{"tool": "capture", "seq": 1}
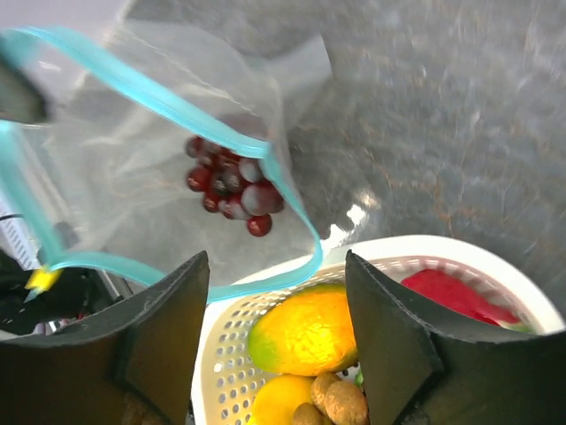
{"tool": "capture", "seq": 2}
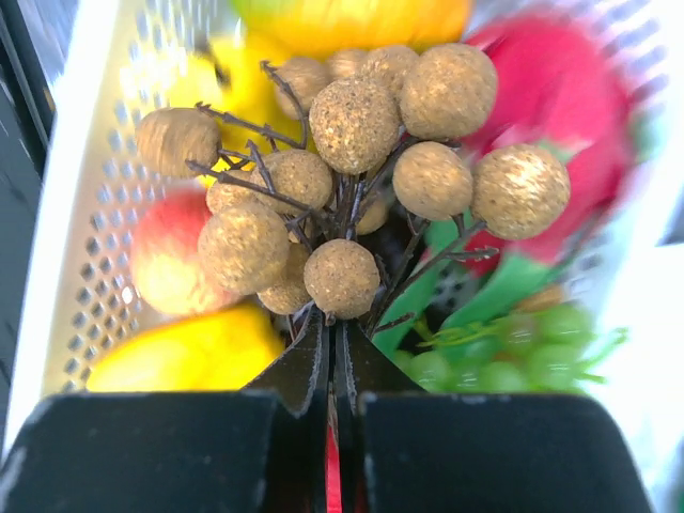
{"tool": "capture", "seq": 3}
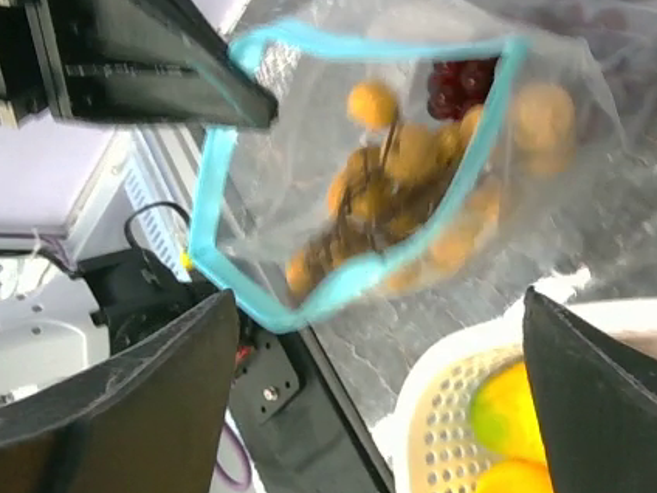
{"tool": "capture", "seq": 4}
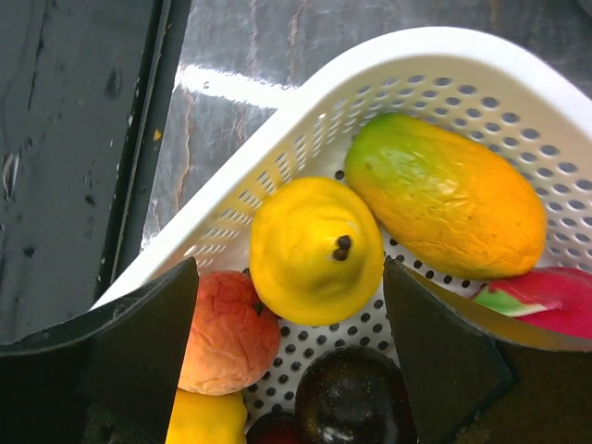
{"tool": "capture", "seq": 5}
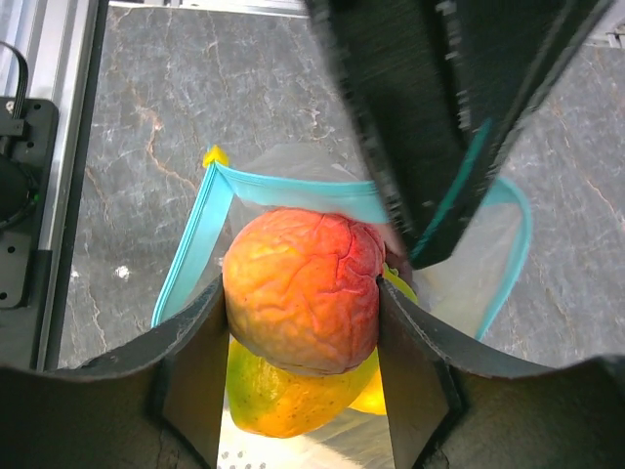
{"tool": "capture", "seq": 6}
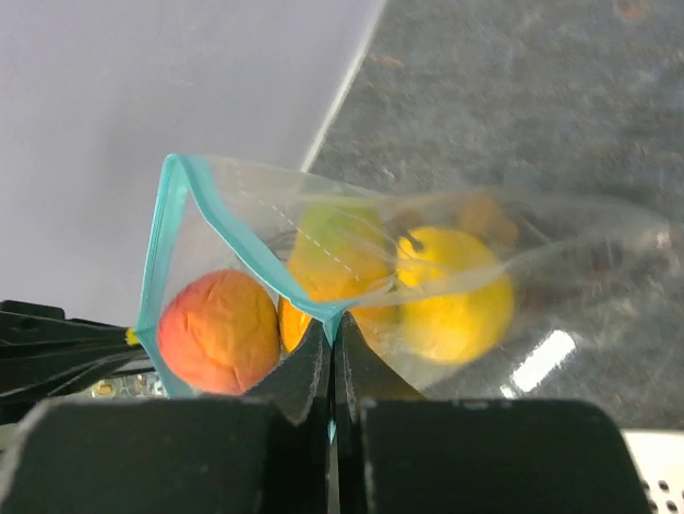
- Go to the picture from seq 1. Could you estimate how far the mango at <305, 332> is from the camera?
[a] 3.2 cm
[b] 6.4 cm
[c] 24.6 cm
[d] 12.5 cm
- c
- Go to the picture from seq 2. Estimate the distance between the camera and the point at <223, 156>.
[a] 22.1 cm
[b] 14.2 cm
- b
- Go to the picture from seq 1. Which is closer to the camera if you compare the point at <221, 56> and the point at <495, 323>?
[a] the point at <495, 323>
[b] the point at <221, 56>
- a
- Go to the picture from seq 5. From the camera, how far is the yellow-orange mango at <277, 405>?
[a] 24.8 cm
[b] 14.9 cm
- b
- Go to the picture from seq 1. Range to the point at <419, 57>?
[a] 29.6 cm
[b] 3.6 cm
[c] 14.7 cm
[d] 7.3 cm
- a
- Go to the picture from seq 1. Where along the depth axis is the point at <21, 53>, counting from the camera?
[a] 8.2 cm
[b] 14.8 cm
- b
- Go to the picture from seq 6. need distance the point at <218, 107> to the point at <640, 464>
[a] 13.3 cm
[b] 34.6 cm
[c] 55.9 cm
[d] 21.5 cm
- c
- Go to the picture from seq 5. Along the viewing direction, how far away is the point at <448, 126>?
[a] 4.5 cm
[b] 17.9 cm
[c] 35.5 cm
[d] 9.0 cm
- d
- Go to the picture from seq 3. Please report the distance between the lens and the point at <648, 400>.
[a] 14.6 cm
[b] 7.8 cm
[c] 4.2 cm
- b
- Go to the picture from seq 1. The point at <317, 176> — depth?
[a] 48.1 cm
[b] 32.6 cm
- b
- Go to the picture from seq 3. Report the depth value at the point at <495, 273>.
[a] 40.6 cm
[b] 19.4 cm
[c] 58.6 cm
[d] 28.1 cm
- a
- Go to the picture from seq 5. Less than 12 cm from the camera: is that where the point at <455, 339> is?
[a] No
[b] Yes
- b
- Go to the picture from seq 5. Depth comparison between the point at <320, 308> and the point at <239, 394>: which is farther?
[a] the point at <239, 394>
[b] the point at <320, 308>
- a
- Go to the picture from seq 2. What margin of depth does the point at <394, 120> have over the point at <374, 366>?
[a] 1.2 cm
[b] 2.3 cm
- b
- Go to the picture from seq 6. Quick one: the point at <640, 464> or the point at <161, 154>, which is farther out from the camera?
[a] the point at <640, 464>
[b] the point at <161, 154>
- b
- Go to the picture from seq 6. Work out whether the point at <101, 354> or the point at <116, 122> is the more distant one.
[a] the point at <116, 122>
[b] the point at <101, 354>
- a
